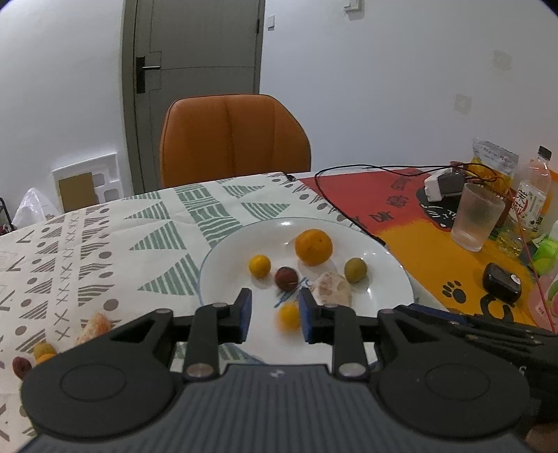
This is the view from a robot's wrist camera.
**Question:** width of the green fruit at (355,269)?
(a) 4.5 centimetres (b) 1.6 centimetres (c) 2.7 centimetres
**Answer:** (c) 2.7 centimetres

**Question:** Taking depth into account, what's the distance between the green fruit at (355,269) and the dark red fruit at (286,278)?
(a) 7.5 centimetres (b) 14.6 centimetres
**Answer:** (a) 7.5 centimetres

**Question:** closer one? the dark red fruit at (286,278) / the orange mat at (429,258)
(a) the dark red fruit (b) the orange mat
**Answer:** (a) the dark red fruit

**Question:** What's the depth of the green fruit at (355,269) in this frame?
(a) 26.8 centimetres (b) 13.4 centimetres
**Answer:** (a) 26.8 centimetres

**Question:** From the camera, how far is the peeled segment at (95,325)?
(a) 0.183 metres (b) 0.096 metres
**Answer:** (a) 0.183 metres

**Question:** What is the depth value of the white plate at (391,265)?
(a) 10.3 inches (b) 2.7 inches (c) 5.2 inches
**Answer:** (a) 10.3 inches

